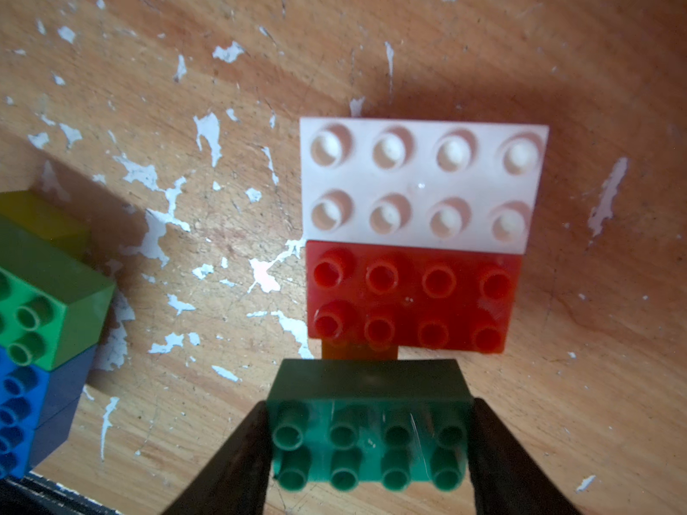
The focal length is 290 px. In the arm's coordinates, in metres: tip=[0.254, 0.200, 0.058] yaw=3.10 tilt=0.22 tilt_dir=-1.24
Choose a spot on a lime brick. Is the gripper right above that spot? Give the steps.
Lime brick: at (29, 215)
Spot straight below the gripper: (373, 416)
Offset right in the image ≈ -0.150 m
Offset up in the image ≈ 0.055 m
Image right, in the arm's axes = (cos(yaw), sin(yaw)) = (cos(3.10), sin(3.10)) = (-0.999, 0.042)
Image up, in the arm's axes = (-sin(yaw), cos(yaw)) = (-0.042, -0.999)
Move = offset right * image right + offset up * image up = -0.150 * (-0.999, 0.042) + 0.055 * (-0.042, -0.999) = (0.148, -0.061) m
Target = tip + move = (0.254, 0.200) + (0.148, -0.061) = (0.402, 0.139) m
Distance to move = sqrt(0.148^2 + (-0.061)^2) = 0.160 m
Lined up (within 0.02 m)? 0.160 >= 0.02, so no
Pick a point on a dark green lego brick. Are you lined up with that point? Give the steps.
Dark green lego brick: at (364, 421)
Spot straight below the gripper: (373, 416)
Offset right in the image ≈ -0.002 m
Offset up in the image ≈ 0.006 m
Image right, in the arm's axes = (cos(yaw), sin(yaw)) = (cos(3.10), sin(3.10)) = (-0.999, 0.042)
Image up, in the arm's axes = (-sin(yaw), cos(yaw)) = (-0.042, -0.999)
Move = offset right * image right + offset up * image up = -0.002 * (-0.999, 0.042) + 0.006 * (-0.042, -0.999) = (0.002, -0.006) m
Target = tip + move = (0.254, 0.200) + (0.002, -0.006) = (0.256, 0.194) m
Distance to move = sqrt(0.002^2 + (-0.006)^2) = 0.006 m
Lined up (within 0.02 m)? 0.006 < 0.02, so yes
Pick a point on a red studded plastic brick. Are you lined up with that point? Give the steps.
Red studded plastic brick: at (387, 295)
Spot straight below the gripper: (373, 416)
Offset right in the image ≈ 0.003 m
Offset up in the image ≈ 0.038 m
Image right, in the arm's axes = (cos(yaw), sin(yaw)) = (cos(3.10), sin(3.10)) = (-0.999, 0.042)
Image up, in the arm's axes = (-sin(yaw), cos(yaw)) = (-0.042, -0.999)
Move = offset right * image right + offset up * image up = 0.003 * (-0.999, 0.042) + 0.038 * (-0.042, -0.999) = (-0.005, -0.038) m
Target = tip + move = (0.254, 0.200) + (-0.005, -0.038) = (0.249, 0.162) m
Distance to move = sqrt((-0.005)^2 + (-0.038)^2) = 0.038 m
Lined up (within 0.02 m)? 0.038 >= 0.02, so no
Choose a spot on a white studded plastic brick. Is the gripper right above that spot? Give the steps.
White studded plastic brick: at (430, 185)
Spot straight below the gripper: (373, 416)
Offset right in the image ≈ 0.015 m
Offset up in the image ≈ 0.070 m
Image right, in the arm's axes = (cos(yaw), sin(yaw)) = (cos(3.10), sin(3.10)) = (-0.999, 0.042)
Image up, in the arm's axes = (-sin(yaw), cos(yaw)) = (-0.042, -0.999)
Move = offset right * image right + offset up * image up = 0.015 * (-0.999, 0.042) + 0.070 * (-0.042, -0.999) = (-0.018, -0.069) m
Target = tip + move = (0.254, 0.200) + (-0.018, -0.069) = (0.236, 0.131) m
Distance to move = sqrt((-0.018)^2 + (-0.069)^2) = 0.071 m
Lined up (within 0.02 m)? 0.071 >= 0.02, so no
